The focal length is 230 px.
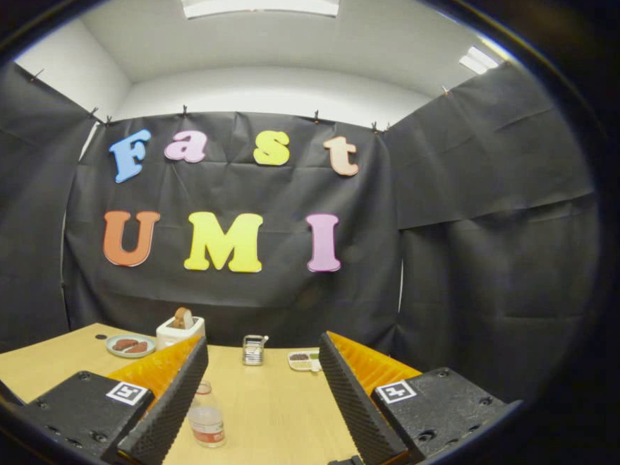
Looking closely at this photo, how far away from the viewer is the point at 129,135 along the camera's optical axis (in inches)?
39.38

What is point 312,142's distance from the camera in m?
1.223

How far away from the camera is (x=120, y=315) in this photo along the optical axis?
74.7 cm

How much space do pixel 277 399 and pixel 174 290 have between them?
69.4 centimetres

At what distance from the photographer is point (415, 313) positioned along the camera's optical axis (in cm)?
94.7

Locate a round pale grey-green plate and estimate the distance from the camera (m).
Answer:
(130, 346), 0.549 m

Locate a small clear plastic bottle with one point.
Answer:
(207, 417)

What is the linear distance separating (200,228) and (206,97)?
116.8 centimetres

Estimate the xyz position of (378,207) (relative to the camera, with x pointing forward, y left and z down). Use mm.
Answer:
(1171, -361, -153)

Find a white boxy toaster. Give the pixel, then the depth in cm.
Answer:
(175,335), 51.8 cm

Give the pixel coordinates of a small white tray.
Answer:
(302, 360)

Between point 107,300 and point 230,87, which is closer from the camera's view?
point 107,300

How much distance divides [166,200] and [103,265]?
20.17 inches

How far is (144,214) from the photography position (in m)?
0.913

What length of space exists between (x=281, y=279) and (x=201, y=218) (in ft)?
1.575

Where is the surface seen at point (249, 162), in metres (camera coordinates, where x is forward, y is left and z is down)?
(1.104, 0.294, -0.414)

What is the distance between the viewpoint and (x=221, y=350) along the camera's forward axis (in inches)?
27.09

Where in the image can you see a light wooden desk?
[277, 409]

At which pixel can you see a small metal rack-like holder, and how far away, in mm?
(253, 351), 658 mm

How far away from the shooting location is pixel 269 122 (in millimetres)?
1207

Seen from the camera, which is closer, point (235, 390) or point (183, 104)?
point (235, 390)

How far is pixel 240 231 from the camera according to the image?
98.9 cm
